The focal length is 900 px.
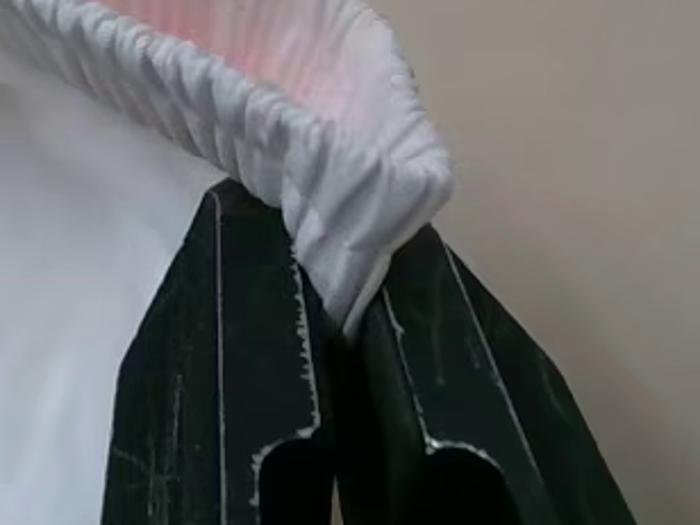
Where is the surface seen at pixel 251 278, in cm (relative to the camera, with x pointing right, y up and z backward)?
(-0.7, -0.1, -6.8)

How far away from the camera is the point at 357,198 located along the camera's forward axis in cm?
6.8

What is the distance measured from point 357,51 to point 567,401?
35 millimetres

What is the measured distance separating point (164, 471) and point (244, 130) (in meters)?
0.029

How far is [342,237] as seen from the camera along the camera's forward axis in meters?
0.070

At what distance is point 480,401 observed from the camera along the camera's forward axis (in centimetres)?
6.5

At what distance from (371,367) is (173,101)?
0.096 ft

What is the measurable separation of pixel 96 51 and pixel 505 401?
0.150 feet

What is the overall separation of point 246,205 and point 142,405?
0.065 feet

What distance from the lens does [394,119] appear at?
7.2cm

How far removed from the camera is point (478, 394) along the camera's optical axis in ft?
0.213

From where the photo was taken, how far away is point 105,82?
0.083 metres

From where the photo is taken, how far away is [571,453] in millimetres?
64

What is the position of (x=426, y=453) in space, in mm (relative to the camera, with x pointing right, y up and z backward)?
(5, -12, -62)

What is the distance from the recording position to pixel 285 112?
71 mm

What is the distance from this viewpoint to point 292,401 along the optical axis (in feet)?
0.203

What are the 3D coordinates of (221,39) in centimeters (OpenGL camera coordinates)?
(-1.3, 2.3, -9.1)
